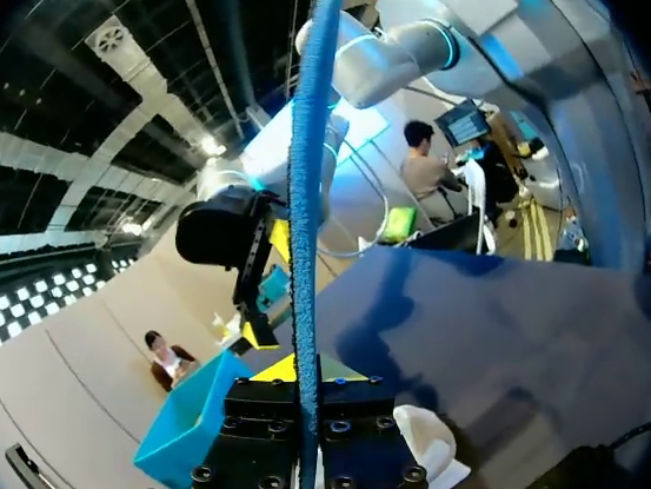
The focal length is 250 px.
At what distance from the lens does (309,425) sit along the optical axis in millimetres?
69

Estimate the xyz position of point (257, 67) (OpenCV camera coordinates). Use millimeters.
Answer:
(-1360, -3775, 4164)

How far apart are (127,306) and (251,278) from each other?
248.1 centimetres

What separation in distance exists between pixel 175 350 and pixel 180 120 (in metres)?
4.157

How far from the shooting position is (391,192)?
2095 millimetres

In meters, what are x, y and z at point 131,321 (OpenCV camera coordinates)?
(-1.869, 0.716, 1.781)

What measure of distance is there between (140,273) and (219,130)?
4451 mm

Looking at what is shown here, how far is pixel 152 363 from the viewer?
1657mm

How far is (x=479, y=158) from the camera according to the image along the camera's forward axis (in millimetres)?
1872

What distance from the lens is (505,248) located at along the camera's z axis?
1.510 metres

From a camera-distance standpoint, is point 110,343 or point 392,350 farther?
point 110,343

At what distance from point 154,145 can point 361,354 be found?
5774 mm

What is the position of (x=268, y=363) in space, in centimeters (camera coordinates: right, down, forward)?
(-18.1, 38.6, 73.0)

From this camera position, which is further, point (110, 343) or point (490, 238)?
point (110, 343)

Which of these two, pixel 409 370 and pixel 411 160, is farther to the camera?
pixel 411 160

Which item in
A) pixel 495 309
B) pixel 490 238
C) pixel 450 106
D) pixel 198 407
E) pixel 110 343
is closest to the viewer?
pixel 495 309

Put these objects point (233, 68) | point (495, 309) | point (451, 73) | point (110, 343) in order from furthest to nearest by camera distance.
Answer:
1. point (233, 68)
2. point (110, 343)
3. point (451, 73)
4. point (495, 309)

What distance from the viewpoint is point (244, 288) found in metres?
0.264

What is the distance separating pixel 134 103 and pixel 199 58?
1.339 metres

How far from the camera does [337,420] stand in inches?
2.65

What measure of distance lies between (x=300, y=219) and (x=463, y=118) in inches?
100.32

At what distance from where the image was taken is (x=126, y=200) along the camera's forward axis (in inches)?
183.24

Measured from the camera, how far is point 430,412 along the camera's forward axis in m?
0.179
